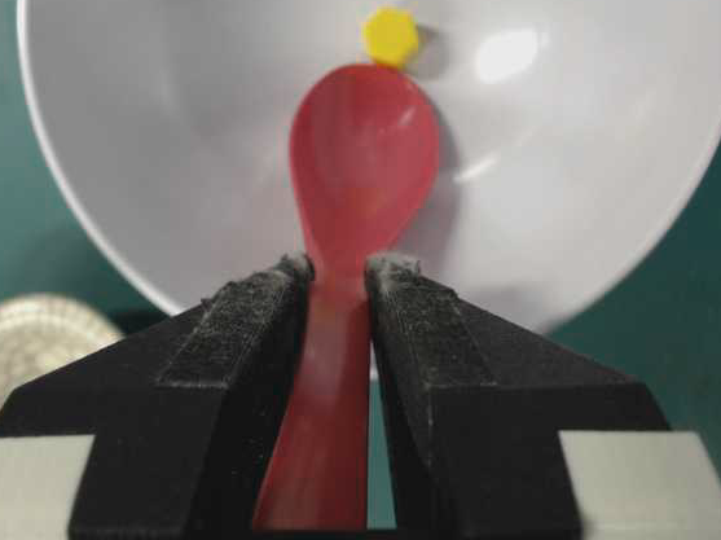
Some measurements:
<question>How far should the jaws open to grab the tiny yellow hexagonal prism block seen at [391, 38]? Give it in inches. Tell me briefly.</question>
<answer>Around 0.6 inches, I'd say.</answer>
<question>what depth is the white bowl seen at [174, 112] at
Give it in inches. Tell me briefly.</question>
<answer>Estimated at 8.3 inches.</answer>
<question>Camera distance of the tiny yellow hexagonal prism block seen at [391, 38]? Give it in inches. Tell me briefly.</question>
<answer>8.3 inches from the camera.</answer>
